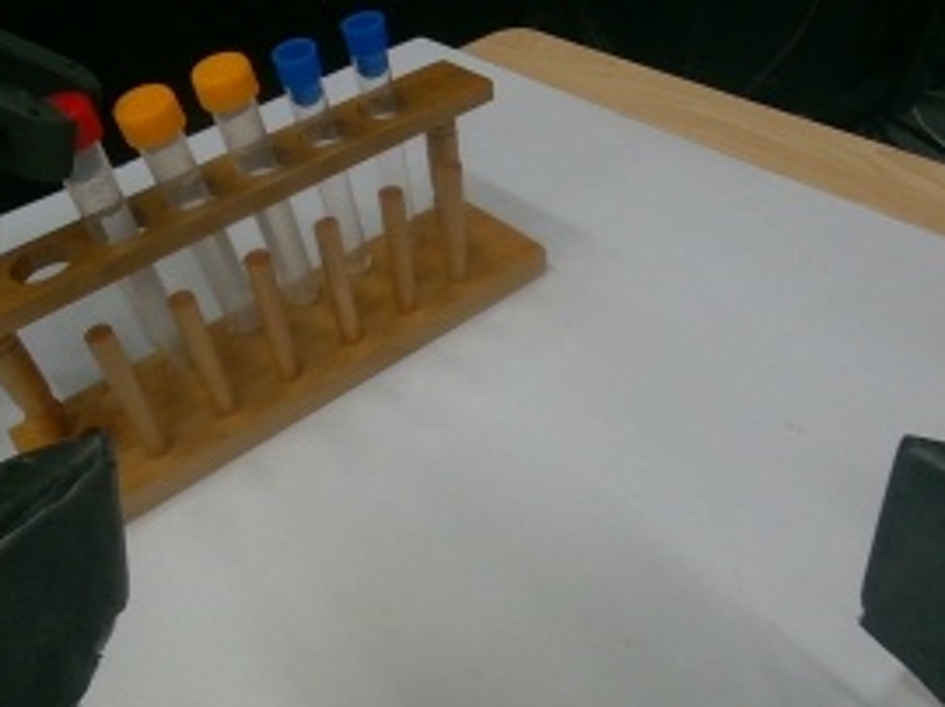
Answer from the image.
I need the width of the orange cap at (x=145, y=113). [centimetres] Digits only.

2.1

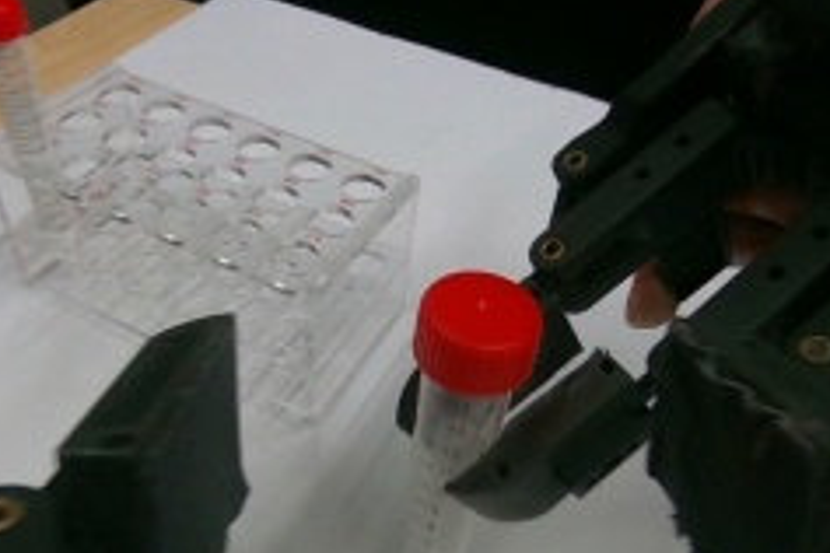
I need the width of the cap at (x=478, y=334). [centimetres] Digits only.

2.0

